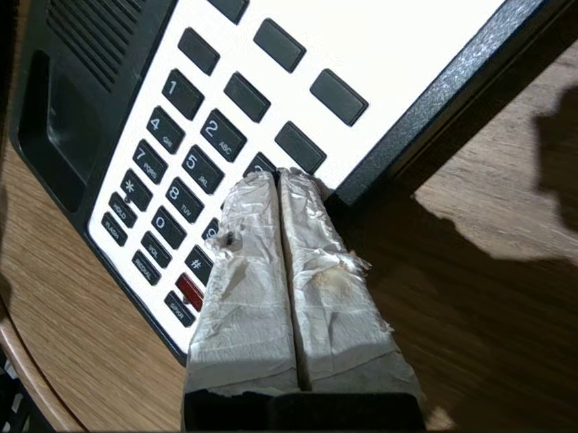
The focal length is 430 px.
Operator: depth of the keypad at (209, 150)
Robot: 134 mm.
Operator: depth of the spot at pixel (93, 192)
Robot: 167 mm.
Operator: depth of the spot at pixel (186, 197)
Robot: 142 mm.
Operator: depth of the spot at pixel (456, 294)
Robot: 147 mm.
